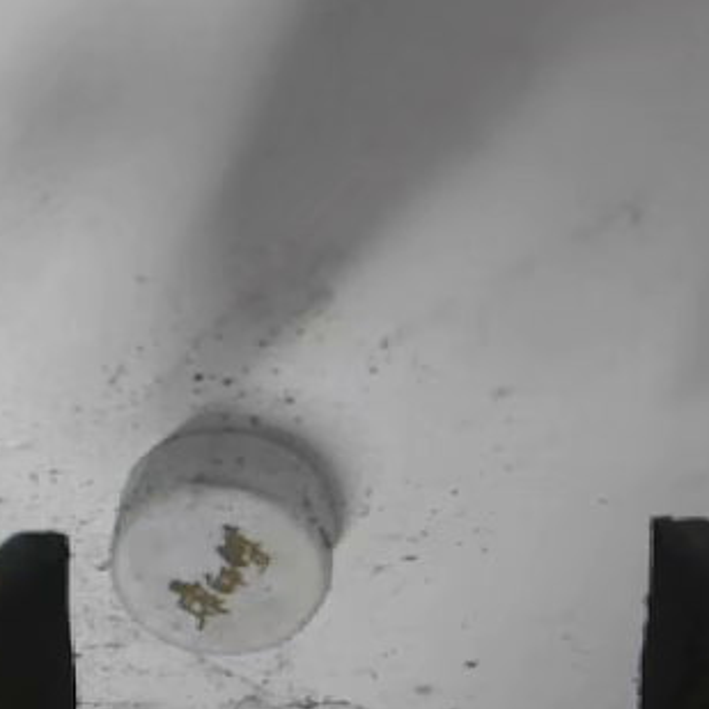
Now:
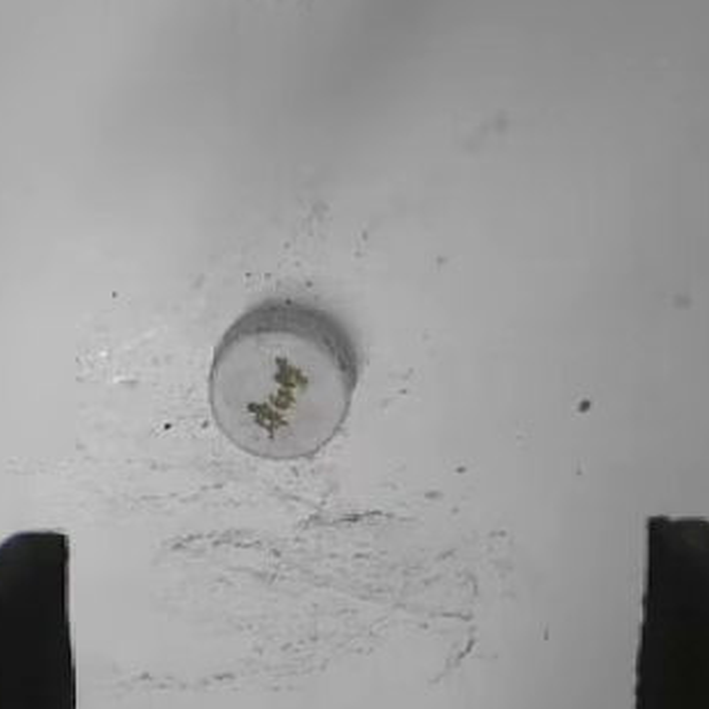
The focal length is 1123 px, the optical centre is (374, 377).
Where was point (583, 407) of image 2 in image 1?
hidden
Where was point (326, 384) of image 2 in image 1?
[297, 566]
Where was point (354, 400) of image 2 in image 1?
[335, 564]
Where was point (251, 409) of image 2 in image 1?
[174, 589]
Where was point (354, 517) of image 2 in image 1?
[309, 704]
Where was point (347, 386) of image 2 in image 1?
[327, 559]
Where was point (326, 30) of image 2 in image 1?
[379, 19]
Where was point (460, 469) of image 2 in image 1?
[469, 663]
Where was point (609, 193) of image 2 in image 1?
out of view
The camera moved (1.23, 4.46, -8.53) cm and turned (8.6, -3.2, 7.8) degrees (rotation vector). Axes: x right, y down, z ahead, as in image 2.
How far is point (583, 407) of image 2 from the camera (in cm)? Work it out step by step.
Match in image 1: hidden, so can't triangulate
Depth ≈ 24.0 cm
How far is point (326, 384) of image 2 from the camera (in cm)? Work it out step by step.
Match in image 1: (297, 566)
Lens distortion: small
With the camera's turn undone = (297, 566) rotated by (-8.6, 3.2, -7.8) degrees = (397, 749)
Parallax in y = 749 − 384 = 365 px
Pixels from centre = 749 − 377 = 372 px
Depth = (focal length × move down − pixels from centre × move ahead) / parallax = (1123 × 4.46 − 372 × (-8.53)) / 365 = (5008.58 − (-3173.16)) / 365 = 8181.74 / 365 = 22.4 cm
